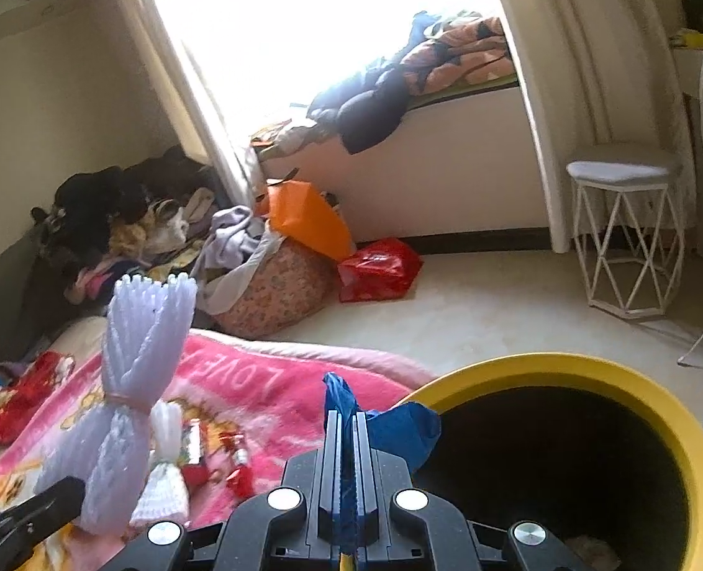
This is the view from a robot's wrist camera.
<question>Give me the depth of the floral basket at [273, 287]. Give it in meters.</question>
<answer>1.552</answer>
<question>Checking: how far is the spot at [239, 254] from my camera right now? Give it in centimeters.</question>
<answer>153.9</answer>
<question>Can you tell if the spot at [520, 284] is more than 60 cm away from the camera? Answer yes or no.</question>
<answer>yes</answer>
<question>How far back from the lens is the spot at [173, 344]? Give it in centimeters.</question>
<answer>19.0</answer>
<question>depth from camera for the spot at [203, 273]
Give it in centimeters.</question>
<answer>158.0</answer>
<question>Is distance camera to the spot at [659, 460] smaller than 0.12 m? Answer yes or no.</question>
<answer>no</answer>
